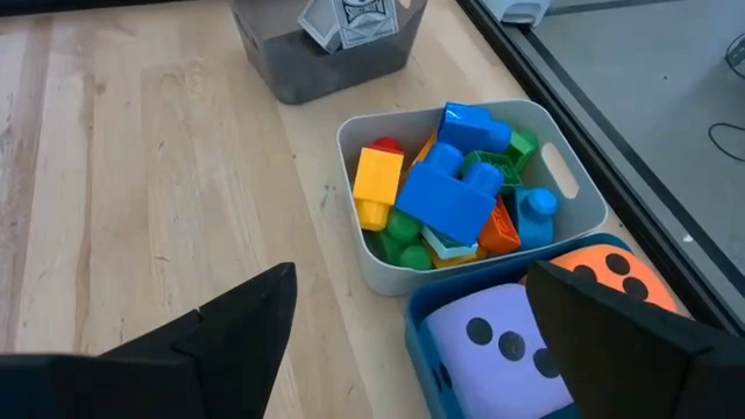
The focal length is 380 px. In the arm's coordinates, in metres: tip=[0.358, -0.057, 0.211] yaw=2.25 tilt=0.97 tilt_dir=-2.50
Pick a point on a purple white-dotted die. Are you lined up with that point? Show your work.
Purple white-dotted die: pixel (501, 348)
Going straight down, the gripper lands at: (374, 397)
Error right in the picture: about 0.072 m
Error up in the picture: about 0.014 m
Picture right, in the arm's axes = (cos(yaw), sin(yaw)) = (cos(2.25), sin(2.25)) = (-0.628, 0.778)
Picture up, in the arm's axes = (-sin(yaw), cos(yaw)) = (-0.778, -0.628)
Move = error right * picture right + error up * picture up = 0.072 * (-0.628, 0.778) + 0.014 * (-0.778, -0.628) = (-0.056, 0.047) m
Goal = tip + move = (0.358, -0.057) + (-0.056, 0.047) = (0.302, -0.010) m
Length of the move = sqrt((-0.056)^2 + 0.047^2) = 0.073 m
Lined up (within 0.02 m)? 0.073 >= 0.02, so no
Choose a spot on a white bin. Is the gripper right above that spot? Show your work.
White bin: pixel (582, 191)
Going straight down, the gripper lands at: (374, 397)
Error right in the picture: about 0.169 m
Error up in the picture: about 0.145 m
Picture right, in the arm's axes = (cos(yaw), sin(yaw)) = (cos(2.25), sin(2.25)) = (-0.628, 0.778)
Picture up, in the arm's axes = (-sin(yaw), cos(yaw)) = (-0.778, -0.628)
Move = error right * picture right + error up * picture up = 0.169 * (-0.628, 0.778) + 0.145 * (-0.778, -0.628) = (-0.219, 0.040) m
Goal = tip + move = (0.358, -0.057) + (-0.219, 0.040) = (0.139, -0.017) m
Length of the move = sqrt((-0.219)^2 + 0.040^2) = 0.223 m
Lined up (within 0.02 m)? 0.223 >= 0.02, so no
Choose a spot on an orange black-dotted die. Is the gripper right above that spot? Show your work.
Orange black-dotted die: pixel (611, 274)
Going straight down, the gripper lands at: (374, 397)
Error right in the picture: about 0.159 m
Error up in the picture: about 0.065 m
Picture right, in the arm's axes = (cos(yaw), sin(yaw)) = (cos(2.25), sin(2.25)) = (-0.628, 0.778)
Picture up, in the arm's axes = (-sin(yaw), cos(yaw)) = (-0.778, -0.628)
Move = error right * picture right + error up * picture up = 0.159 * (-0.628, 0.778) + 0.065 * (-0.778, -0.628) = (-0.150, 0.083) m
Goal = tip + move = (0.358, -0.057) + (-0.150, 0.083) = (0.208, 0.026) m
Length of the move = sqrt((-0.150)^2 + 0.083^2) = 0.171 m
Lined up (within 0.02 m)? 0.171 >= 0.02, so no
